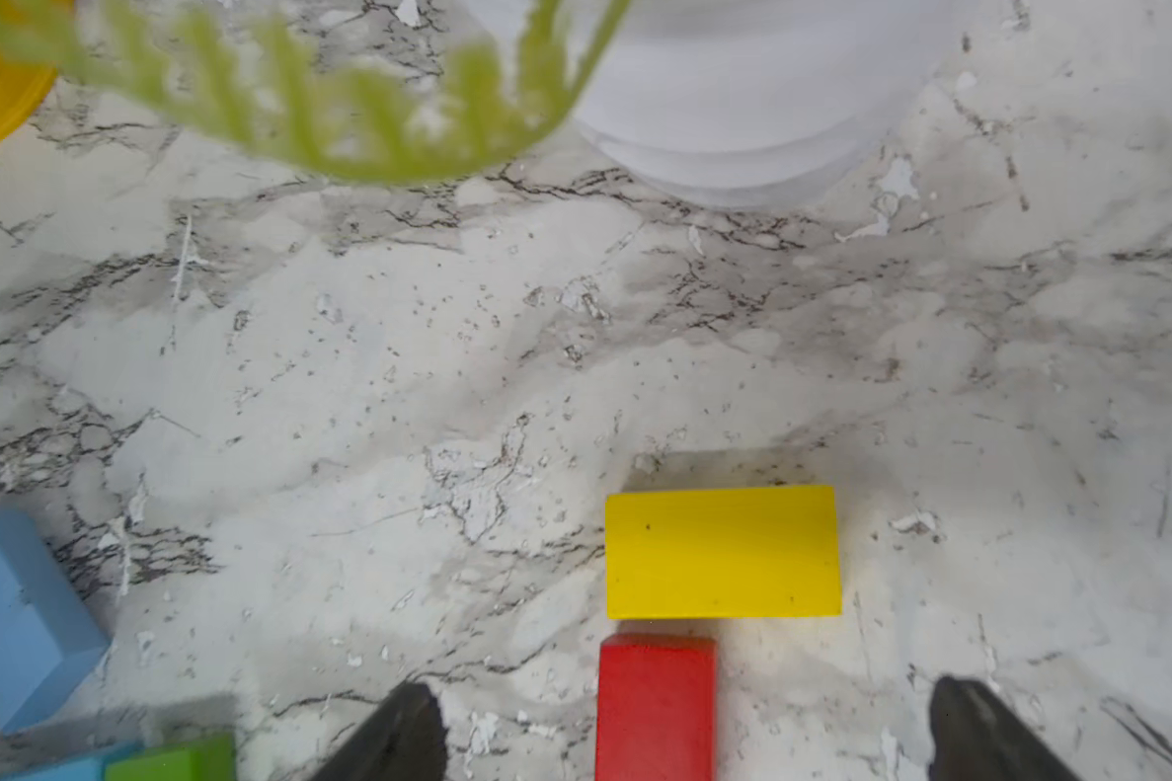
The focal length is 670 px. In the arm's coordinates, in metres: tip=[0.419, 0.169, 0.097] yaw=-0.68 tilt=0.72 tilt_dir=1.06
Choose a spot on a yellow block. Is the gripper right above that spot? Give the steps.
Yellow block: at (722, 552)
Going straight down, the gripper lands at: (723, 633)
Error right in the image ≈ 0.001 m
Error up in the image ≈ 0.020 m
Image right, in the arm's axes = (cos(yaw), sin(yaw)) = (cos(-0.68), sin(-0.68)) = (0.778, -0.629)
Image up, in the arm's axes = (-sin(yaw), cos(yaw)) = (0.629, 0.778)
Move = error right × image right + error up × image up = 0.001 × (0.778, -0.629) + 0.020 × (0.629, 0.778) = (0.013, 0.015) m
Goal = tip + move = (0.419, 0.169) + (0.013, 0.015) = (0.432, 0.184) m
Distance to move = √(0.013² + 0.015²) = 0.01985 m
Lined up (within 0.02 m)? 0.01985 < 0.02, so yes
